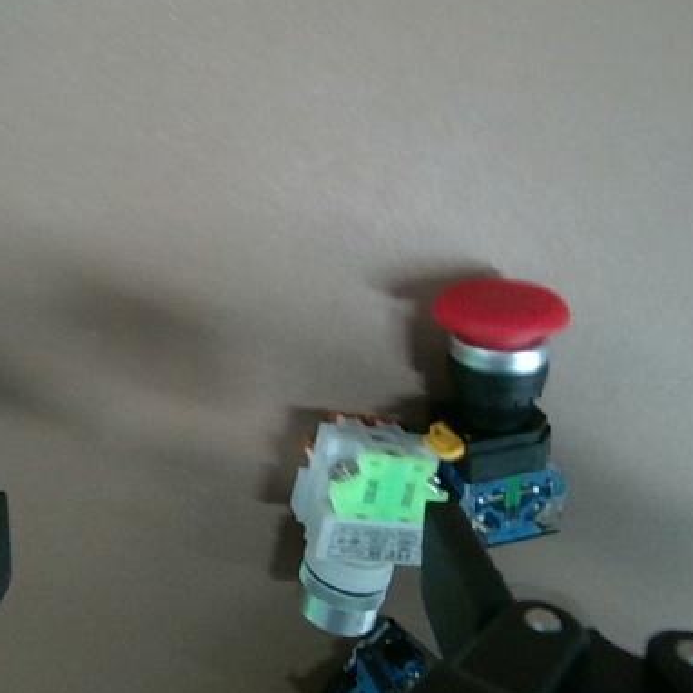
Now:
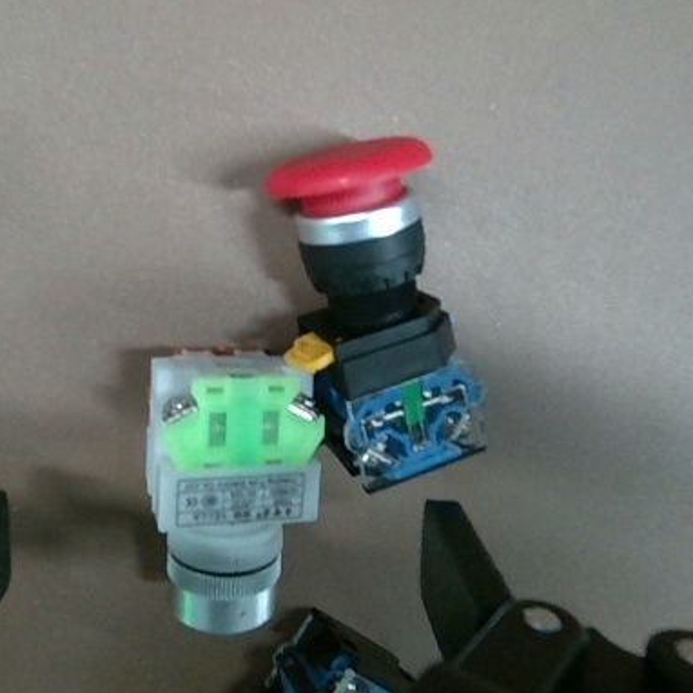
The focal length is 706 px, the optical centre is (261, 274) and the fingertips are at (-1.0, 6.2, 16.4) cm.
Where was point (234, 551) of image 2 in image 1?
[361, 578]
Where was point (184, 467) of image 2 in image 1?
[342, 514]
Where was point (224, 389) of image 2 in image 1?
[381, 463]
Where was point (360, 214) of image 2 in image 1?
[504, 353]
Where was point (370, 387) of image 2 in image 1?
[486, 476]
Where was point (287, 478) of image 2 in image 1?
[412, 533]
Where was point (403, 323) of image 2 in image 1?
[519, 433]
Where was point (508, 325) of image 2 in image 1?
[597, 442]
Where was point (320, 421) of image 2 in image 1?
[444, 496]
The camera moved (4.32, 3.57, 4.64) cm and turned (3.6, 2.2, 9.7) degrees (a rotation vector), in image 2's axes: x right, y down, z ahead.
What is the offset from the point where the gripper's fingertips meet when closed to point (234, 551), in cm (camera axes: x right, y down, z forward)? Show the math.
Same point in image 1: (361, 578)
Lens distortion: small
Without the rotation = (361, 578) rotated by (-3.6, -2.2, -9.7) degrees = (391, 610)
Shift in x = 391 − 234 = 157 px
Pixels from centre = 391 − 261 = 130 px
Depth = (focal length × move right − pixels from centre × move ahead) ÷ shift = (706 × 4.32 − 130 × 4.64) ÷ 157 = (3049.92 − 603.2) ÷ 157 = 2446.72 ÷ 157 = 15.6 cm
Right of the camera = (x − centre x) × depth ÷ focal length = (234 − 261) × 15.6 ÷ 706 = -0.6 cm
Down from the camera = (y − centre y) × depth ÷ focal length = (551 − 274) × 15.6 ÷ 706 = 6.1 cm
From the fingertips = (right, down, depth) − fingertips = (-0.6, 6.1, 15.6) − (-1.0, 6.2, 16.4) = (0.4, -0.1, -0.8) cm
Between the fingers? yes
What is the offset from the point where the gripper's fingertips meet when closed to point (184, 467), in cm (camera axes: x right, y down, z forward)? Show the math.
Same point in image 1: (342, 514)
Lens distortion: small
Without the rotation = (342, 514) rotated by (-3.6, -2.2, -9.7) degrees = (360, 548)
Shift in x = 360 − 184 = 176 px
Pixels from centre = 360 − 261 = 99 px
Depth = (focal length × move right − pixels from centre × move ahead) ÷ shift = (706 × 4.32 − 99 × 4.64) ÷ 176 = (3049.92 − 459.36) ÷ 176 = 2590.56 ÷ 176 = 14.7 cm
Right of the camera = (x − centre x) × depth ÷ focal length = (184 − 261) × 14.7 ÷ 706 = -1.6 cm
Down from the camera = (y − centre y) × depth ÷ focal length = (467 − 274) × 14.7 ÷ 706 = 4.0 cm
From the fingertips = (right, down, depth) − fingertips = (-1.6, 4.0, 14.7) − (-1.0, 6.2, 16.4) = (-0.6, -2.2, -1.7) cm
Between the fingers? no
